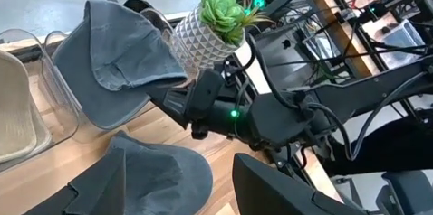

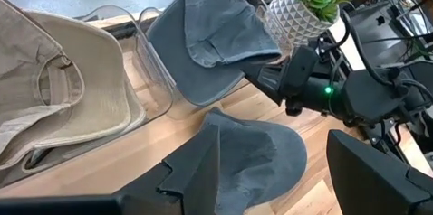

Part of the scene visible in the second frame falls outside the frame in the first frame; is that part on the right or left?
Left.
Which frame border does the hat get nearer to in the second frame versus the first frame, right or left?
Right.
